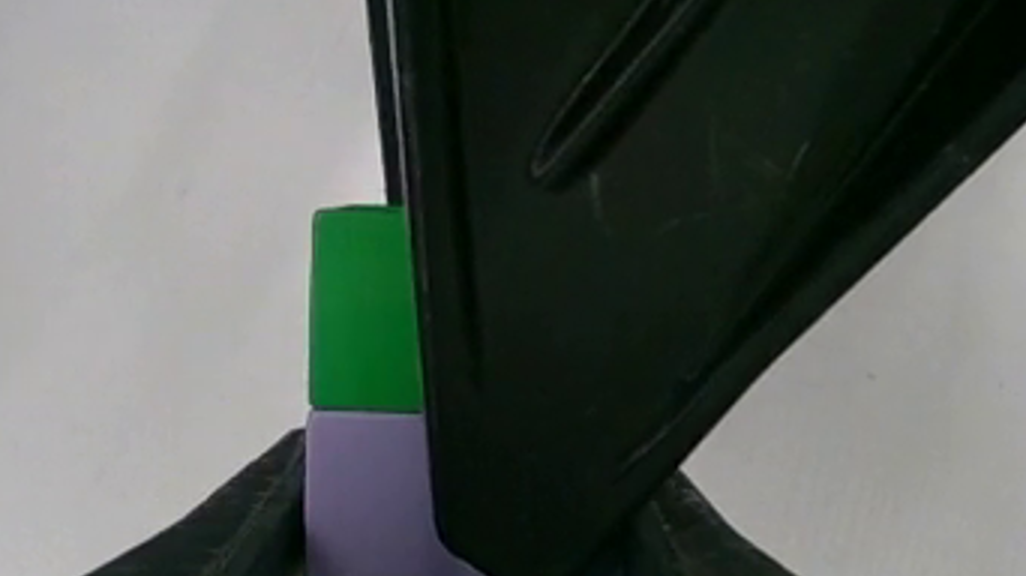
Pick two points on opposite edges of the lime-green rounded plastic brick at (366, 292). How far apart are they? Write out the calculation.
Real size ≈ 1.9 cm
Edges: (366, 208), (366, 409)
Size in pixels = 409 - 208 = 201 px
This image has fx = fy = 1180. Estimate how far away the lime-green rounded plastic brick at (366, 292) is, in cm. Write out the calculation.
Depth = focal length × real size / size in pixels = 1180 × 1.9 / 201 = 11.2 cm
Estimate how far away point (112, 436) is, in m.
0.33
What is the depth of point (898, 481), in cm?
32.7
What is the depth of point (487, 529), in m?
0.10
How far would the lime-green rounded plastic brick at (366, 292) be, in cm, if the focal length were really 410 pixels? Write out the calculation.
Depth = focal length × real size / size in pixels = 410 × 1.9 / 201 = 3.9 cm
